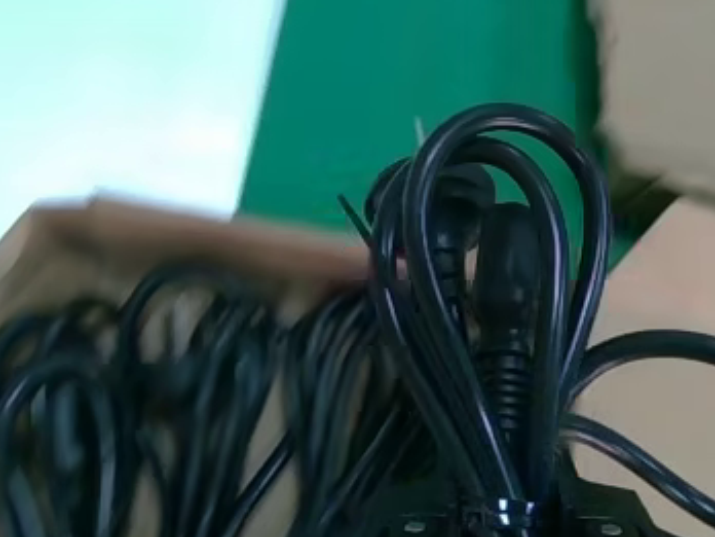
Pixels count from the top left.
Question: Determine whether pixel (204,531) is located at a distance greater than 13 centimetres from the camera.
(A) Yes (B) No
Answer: A

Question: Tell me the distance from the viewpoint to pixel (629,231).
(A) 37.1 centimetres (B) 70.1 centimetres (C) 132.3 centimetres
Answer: A

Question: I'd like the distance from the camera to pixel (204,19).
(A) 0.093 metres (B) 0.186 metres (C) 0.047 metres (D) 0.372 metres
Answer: D

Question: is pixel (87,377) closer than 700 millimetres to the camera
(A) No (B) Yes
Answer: B

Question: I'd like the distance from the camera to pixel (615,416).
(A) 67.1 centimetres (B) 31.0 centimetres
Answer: B

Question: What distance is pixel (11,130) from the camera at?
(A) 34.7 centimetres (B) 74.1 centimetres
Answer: A

